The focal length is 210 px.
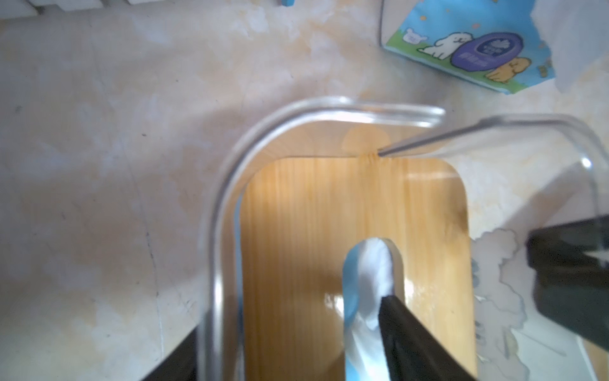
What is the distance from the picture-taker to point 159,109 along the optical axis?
0.423ft

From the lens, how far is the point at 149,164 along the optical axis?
127mm

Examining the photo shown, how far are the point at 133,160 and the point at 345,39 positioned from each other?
0.16 meters

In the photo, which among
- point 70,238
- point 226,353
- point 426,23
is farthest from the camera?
point 426,23

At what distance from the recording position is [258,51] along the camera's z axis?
0.477ft

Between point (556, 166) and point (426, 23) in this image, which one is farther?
point (556, 166)

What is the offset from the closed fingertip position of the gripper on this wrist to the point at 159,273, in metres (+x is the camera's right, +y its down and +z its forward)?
(-0.088, -0.003, 0.031)

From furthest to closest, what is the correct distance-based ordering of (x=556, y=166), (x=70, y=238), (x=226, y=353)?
(x=556, y=166) > (x=70, y=238) > (x=226, y=353)

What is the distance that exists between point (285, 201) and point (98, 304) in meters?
0.13

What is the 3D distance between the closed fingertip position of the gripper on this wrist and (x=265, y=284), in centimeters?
2.9

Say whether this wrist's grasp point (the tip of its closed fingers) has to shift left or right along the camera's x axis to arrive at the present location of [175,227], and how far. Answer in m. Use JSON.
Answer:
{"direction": "left", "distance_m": 0.080}

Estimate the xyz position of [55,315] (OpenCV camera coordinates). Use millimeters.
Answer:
(-134, 63, 114)

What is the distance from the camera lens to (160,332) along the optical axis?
126 millimetres

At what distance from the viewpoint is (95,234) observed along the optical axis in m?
0.12

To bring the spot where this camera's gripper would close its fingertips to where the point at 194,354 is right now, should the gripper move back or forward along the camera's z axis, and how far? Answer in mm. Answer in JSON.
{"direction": "back", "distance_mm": 33}

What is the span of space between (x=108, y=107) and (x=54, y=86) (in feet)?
0.09

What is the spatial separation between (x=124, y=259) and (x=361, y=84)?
0.623ft

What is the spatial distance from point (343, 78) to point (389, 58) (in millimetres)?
45

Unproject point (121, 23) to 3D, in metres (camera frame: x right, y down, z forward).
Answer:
(-0.109, -0.090, 0.125)

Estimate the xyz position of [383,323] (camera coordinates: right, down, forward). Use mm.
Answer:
(32, 52, 89)

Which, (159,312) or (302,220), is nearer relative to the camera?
(302,220)

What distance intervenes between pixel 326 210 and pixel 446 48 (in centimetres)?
15.5

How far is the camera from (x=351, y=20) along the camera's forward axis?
6.48 inches

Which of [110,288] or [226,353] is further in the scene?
[110,288]

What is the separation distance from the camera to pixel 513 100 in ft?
0.68

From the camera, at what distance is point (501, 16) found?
12.6 centimetres

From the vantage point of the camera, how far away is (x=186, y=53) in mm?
134
